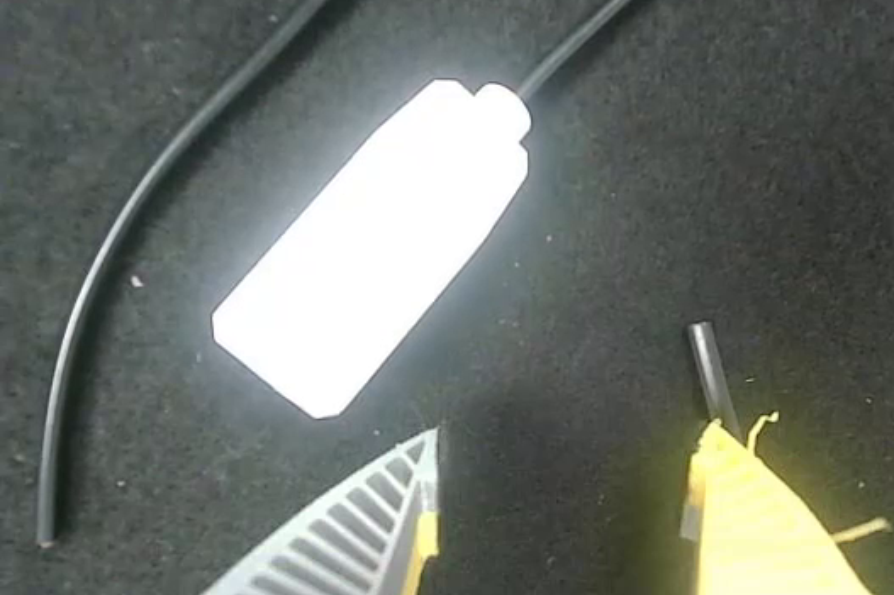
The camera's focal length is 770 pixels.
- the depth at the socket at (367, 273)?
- Somewhere near 0.103 metres.
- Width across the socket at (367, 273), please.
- Just about 0.021 metres.
